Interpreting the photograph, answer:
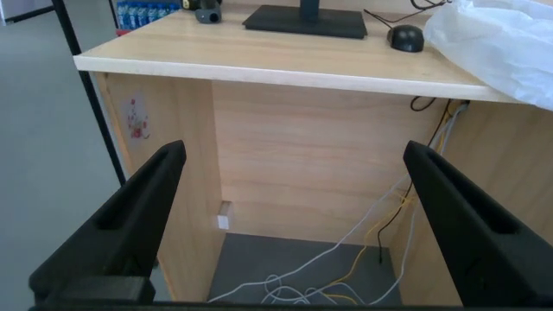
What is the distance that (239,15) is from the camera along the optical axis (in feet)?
1.926

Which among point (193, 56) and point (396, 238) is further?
point (396, 238)

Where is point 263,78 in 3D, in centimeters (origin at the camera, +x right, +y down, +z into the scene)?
(-1.3, -10.9, 36.2)

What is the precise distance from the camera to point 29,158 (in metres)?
1.733

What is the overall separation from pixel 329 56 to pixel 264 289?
93.3cm

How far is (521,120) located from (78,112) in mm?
2481

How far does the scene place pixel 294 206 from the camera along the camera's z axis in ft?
3.680

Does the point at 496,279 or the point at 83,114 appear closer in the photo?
the point at 496,279

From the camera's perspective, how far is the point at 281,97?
2.805 feet

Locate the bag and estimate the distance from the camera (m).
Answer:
[500,43], 0.314 m

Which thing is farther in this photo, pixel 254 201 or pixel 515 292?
pixel 254 201

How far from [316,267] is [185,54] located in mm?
989

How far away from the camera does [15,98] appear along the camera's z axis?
2158 mm

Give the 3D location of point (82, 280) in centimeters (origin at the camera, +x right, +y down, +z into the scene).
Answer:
(-4.4, 2.7, 6.5)

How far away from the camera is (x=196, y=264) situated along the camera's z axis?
925 mm

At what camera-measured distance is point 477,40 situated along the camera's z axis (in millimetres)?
336

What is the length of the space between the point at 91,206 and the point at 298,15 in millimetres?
1495

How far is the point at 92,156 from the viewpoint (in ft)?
5.780
